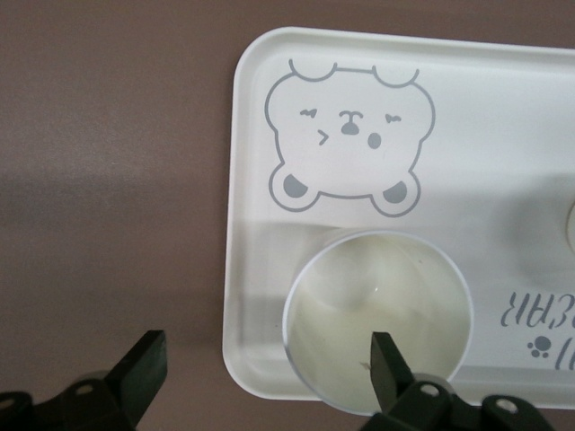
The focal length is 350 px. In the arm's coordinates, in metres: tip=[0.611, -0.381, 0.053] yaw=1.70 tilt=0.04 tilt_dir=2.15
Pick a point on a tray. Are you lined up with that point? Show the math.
Tray: pixel (468, 123)
Going straight down, the gripper lands at: (270, 311)
Error right in the picture ≈ 0.125 m
Error up in the picture ≈ 0.115 m
Picture right, in the arm's axes = (cos(yaw), sin(yaw)) = (cos(1.70), sin(1.70)) = (-0.129, 0.992)
Picture up, in the arm's axes = (-sin(yaw), cos(yaw)) = (-0.992, -0.129)
Move = error right · picture right + error up · picture up = 0.125 · (-0.129, 0.992) + 0.115 · (-0.992, -0.129) = (-0.130, 0.109) m
Target = tip + move = (0.611, -0.381) + (-0.130, 0.109) = (0.481, -0.272) m
Distance to move = √((-0.130)² + 0.109²) = 0.170 m
Lined up (within 0.02 m)? 0.170 ≥ 0.02, so no
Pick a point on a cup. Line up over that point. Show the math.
Cup: pixel (378, 280)
Going straight down, the gripper lands at: (270, 311)
Error right in the picture ≈ 0.069 m
Error up in the picture ≈ 0.017 m
Picture right, in the arm's axes = (cos(yaw), sin(yaw)) = (cos(1.70), sin(1.70)) = (-0.129, 0.992)
Picture up, in the arm's axes = (-sin(yaw), cos(yaw)) = (-0.992, -0.129)
Move = error right · picture right + error up · picture up = 0.069 · (-0.129, 0.992) + 0.017 · (-0.992, -0.129) = (-0.026, 0.066) m
Target = tip + move = (0.611, -0.381) + (-0.026, 0.066) = (0.585, -0.315) m
Distance to move = √((-0.026)² + 0.066²) = 0.071 m
Lined up before the move (within 0.02 m)? 0.071 ≥ 0.02, so no
